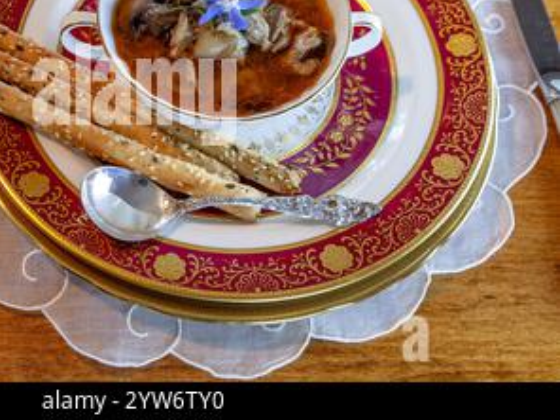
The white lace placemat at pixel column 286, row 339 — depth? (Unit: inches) Somewhere near 24.8in.
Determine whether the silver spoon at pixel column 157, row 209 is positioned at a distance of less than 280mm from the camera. Nope.
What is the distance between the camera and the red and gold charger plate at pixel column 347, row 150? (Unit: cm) It's about 65.9cm away.
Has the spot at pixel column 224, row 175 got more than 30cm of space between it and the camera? Yep.
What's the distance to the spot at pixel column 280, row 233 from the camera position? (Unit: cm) Close to 62.6cm.
